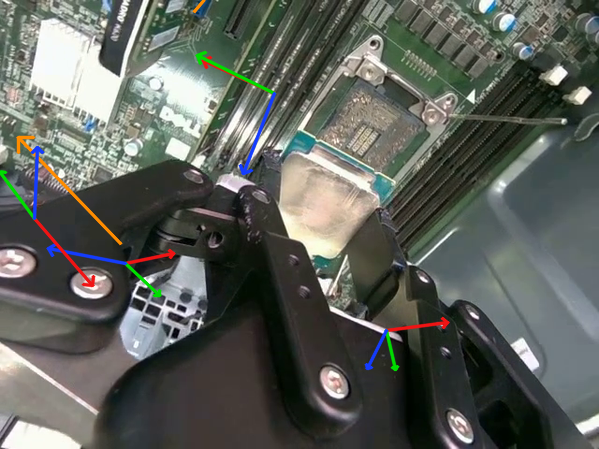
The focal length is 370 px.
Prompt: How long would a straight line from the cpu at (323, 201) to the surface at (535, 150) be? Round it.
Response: 0.16 m

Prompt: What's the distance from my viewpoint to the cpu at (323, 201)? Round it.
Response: 0.15 m

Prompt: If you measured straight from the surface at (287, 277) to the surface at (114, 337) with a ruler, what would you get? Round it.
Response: 0.03 m

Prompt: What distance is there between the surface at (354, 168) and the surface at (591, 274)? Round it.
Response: 0.12 m

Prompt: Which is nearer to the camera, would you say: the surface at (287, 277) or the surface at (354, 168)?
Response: The surface at (287, 277)

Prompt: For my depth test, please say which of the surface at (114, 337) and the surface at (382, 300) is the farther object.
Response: The surface at (382, 300)

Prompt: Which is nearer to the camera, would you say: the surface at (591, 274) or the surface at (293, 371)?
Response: The surface at (293, 371)

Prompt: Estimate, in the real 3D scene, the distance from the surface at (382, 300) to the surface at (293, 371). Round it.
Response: 0.07 m

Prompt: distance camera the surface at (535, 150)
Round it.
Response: 0.23 m

